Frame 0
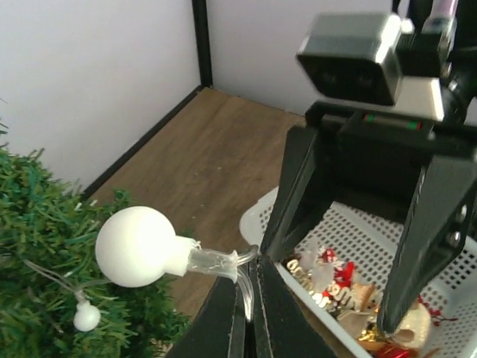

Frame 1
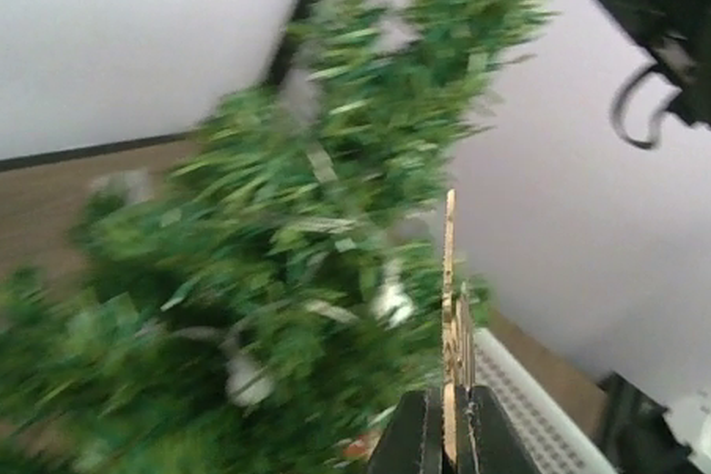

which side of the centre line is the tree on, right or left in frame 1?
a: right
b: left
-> b
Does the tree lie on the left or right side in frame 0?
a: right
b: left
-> b
